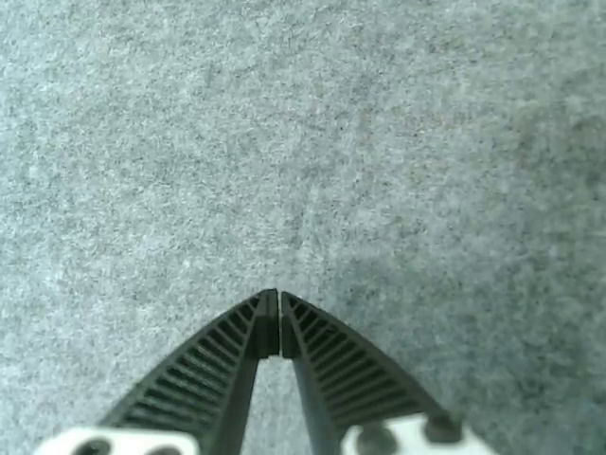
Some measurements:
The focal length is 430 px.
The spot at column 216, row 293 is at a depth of 173 millimeters.
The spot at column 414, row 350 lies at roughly 150 millimeters from the camera.
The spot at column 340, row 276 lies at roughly 163 millimeters from the camera.
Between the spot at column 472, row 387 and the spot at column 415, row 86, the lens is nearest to the spot at column 472, row 387.
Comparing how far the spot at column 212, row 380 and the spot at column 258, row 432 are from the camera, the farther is the spot at column 258, row 432.
